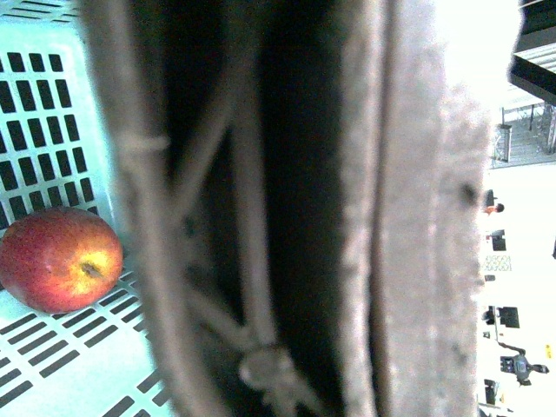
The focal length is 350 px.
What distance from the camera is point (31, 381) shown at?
0.204 metres

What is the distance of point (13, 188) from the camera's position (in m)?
0.245

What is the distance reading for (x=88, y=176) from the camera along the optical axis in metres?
0.290

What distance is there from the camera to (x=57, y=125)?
0.264 m

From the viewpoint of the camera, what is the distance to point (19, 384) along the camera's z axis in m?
0.201

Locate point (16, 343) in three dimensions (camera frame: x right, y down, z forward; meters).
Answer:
(-0.170, 0.085, 0.224)

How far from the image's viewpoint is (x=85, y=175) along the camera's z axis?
0.288 meters

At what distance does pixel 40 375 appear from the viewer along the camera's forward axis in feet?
0.680

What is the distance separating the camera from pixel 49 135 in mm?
260

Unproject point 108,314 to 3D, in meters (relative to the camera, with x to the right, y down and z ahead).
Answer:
(-0.125, 0.075, 0.255)

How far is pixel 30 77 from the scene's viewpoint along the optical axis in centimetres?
24.3

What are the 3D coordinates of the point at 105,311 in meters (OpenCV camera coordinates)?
(-0.128, 0.073, 0.256)
